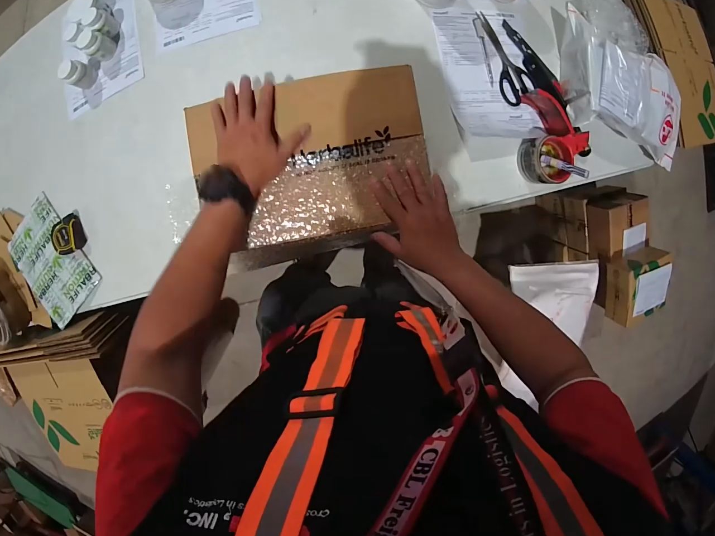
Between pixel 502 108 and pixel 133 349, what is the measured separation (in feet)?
2.236

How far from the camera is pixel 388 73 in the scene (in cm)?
42.0

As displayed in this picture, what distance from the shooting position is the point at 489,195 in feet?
1.933

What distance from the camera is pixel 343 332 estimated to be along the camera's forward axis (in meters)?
0.339

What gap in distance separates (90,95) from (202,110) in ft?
1.157

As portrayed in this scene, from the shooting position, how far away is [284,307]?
619mm

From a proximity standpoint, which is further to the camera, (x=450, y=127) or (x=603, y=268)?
(x=603, y=268)

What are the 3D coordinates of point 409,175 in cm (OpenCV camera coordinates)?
(7.1, -12.4, 44.6)

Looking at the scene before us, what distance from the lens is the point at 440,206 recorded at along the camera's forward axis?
1.487ft

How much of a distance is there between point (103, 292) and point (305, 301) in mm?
441

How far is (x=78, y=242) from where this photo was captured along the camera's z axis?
52.5 centimetres

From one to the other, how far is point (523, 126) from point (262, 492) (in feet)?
2.239

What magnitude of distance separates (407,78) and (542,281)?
750 mm

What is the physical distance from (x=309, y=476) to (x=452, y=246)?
13.14 inches

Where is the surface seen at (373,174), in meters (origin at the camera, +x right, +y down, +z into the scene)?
(0.022, -0.124, 0.446)

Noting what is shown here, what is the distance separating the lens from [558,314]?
0.896 m

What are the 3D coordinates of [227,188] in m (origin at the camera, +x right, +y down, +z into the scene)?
(-0.146, -0.089, 0.360)

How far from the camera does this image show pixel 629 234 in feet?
3.006

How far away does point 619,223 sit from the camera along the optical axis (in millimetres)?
924
